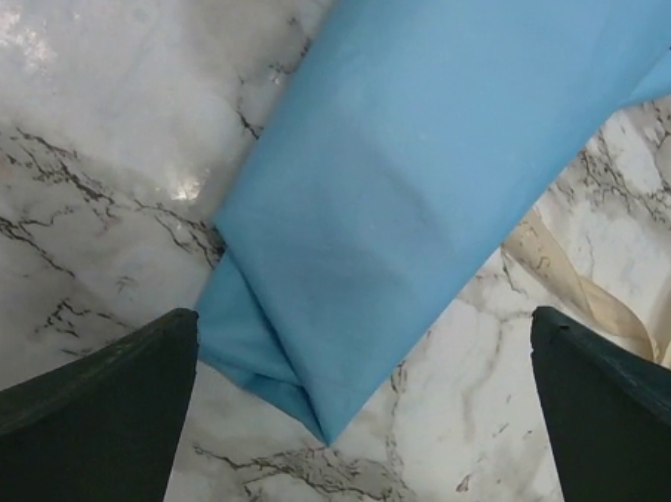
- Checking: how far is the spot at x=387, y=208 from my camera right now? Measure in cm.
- 17 centimetres
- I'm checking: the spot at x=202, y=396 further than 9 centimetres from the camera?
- yes
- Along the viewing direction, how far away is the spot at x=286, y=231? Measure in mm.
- 166 millimetres
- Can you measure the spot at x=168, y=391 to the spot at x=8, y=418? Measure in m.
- 0.05 metres
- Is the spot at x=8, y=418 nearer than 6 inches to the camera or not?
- yes
